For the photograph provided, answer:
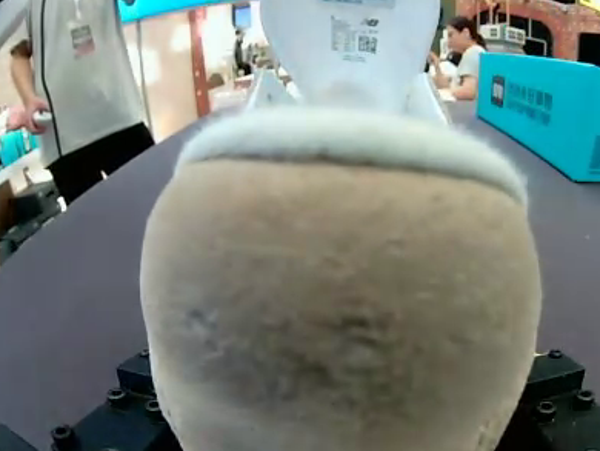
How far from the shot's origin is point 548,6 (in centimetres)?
377.6

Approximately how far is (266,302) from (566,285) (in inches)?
7.95

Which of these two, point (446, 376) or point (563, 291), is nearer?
point (446, 376)

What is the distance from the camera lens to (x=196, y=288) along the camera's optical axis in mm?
49

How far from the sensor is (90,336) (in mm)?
166

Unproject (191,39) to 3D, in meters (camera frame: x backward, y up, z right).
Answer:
(-4.004, 2.665, -1.690)

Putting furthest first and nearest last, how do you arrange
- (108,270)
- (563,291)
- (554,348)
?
(108,270), (563,291), (554,348)

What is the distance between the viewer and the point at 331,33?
0.399 ft

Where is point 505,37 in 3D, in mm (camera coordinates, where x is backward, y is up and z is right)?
(-3401, 2751, 2850)

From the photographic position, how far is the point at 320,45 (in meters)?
0.127

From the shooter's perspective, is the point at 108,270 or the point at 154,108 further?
the point at 154,108

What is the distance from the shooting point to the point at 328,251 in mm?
46

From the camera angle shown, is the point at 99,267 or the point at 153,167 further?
the point at 153,167

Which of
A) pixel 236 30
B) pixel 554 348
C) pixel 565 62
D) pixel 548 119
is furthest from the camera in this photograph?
pixel 236 30

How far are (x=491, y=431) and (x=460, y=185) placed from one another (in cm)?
4.8

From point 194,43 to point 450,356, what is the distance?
16.580 ft

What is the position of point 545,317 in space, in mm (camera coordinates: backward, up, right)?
(-135, -53, 132)

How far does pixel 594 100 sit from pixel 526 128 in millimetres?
155

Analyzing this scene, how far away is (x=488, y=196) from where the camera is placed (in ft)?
0.151

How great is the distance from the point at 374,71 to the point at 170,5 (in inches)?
57.63

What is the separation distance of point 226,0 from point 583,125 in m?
1.419

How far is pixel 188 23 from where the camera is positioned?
3.896 metres

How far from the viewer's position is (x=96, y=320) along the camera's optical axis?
0.585 ft
